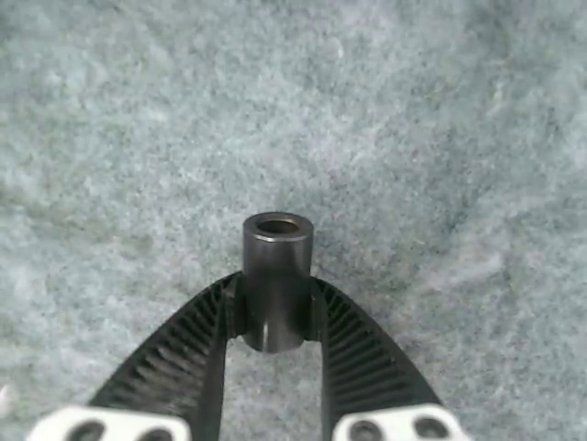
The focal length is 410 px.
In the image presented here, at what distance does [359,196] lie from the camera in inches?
5.07

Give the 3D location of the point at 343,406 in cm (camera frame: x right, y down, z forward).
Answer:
(0.8, 3.6, 8.1)

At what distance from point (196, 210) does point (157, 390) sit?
2.27 inches

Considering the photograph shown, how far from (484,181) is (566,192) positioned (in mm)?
27

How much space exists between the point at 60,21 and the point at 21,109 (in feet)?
0.089

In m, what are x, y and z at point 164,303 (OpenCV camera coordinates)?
(-0.043, 0.026, 0.129)

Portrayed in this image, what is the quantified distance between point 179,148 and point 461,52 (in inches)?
3.52

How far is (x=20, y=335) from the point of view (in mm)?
127

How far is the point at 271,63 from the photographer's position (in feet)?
0.399

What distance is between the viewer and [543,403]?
0.140m

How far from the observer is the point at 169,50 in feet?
0.391

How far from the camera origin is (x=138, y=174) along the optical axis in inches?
4.86

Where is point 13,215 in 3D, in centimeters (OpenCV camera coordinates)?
(-8.5, -0.2, 12.2)

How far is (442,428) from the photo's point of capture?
0.074 metres

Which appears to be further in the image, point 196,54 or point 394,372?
point 196,54

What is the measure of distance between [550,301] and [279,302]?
0.092 metres

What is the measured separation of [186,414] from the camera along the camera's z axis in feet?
0.253

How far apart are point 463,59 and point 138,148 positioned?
0.101 m

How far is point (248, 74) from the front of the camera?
0.122 meters

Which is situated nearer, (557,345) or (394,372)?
(394,372)
